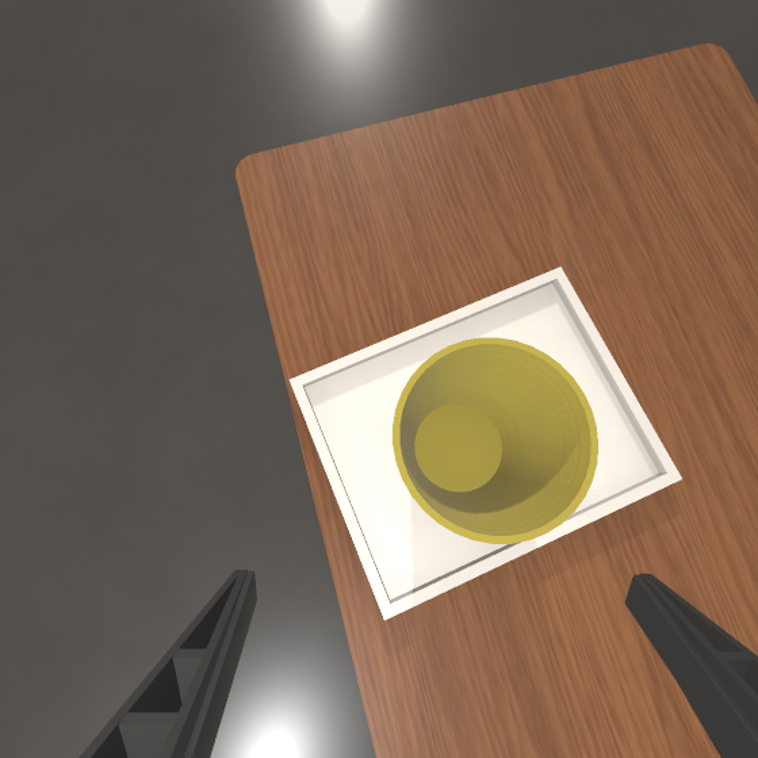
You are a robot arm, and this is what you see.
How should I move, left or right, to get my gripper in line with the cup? Right.
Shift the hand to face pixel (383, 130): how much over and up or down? Left by 0.3 inches, up by 5.9 inches.
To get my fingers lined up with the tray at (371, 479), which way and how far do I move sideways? Left by 0.7 inches.
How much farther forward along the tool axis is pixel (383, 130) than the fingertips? 11.1 inches.
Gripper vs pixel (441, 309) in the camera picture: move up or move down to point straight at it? Up.
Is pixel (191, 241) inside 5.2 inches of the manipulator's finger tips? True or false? False.
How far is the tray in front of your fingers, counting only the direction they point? 5.5 inches.
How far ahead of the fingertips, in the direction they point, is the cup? 5.8 inches.
